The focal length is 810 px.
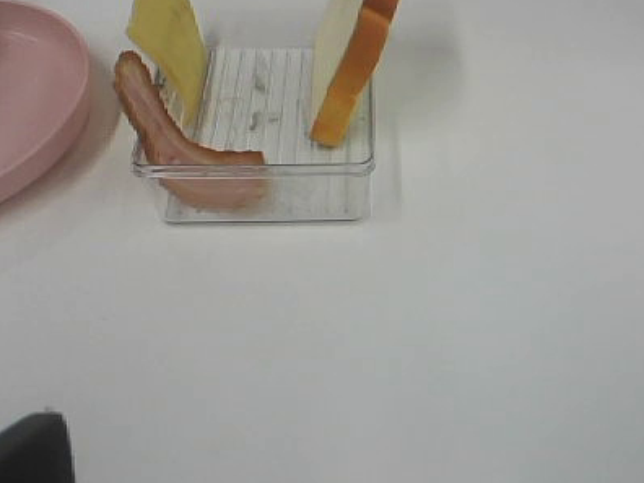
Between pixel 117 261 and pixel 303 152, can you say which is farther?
pixel 303 152

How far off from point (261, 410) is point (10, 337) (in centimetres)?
14.1

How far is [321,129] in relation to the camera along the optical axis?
0.507 metres

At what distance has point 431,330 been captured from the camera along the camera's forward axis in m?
0.424

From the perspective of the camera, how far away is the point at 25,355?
430 millimetres

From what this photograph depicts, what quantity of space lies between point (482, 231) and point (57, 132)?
258 millimetres

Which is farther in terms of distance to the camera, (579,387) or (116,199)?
(116,199)

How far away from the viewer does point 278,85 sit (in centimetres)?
56.5

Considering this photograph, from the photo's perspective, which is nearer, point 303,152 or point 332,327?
point 332,327

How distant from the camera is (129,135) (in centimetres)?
54.0

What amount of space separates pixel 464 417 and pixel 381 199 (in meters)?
0.154

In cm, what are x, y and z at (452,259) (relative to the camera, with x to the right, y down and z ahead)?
(7.4, 1.0, 45.6)

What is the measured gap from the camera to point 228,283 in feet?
1.487

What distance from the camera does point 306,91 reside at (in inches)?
22.05

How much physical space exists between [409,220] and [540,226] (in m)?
0.077

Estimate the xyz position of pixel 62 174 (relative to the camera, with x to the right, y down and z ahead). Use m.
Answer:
(-0.160, -0.041, 0.518)

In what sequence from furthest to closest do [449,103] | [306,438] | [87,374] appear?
[449,103] → [87,374] → [306,438]

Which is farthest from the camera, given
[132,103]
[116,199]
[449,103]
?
[449,103]

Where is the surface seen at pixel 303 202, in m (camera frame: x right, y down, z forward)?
(-0.011, -0.022, 0.470)

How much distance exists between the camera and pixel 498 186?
1.619ft

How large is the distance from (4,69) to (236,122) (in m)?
0.170

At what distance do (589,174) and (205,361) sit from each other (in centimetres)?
25.9

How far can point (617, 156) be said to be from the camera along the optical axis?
504mm
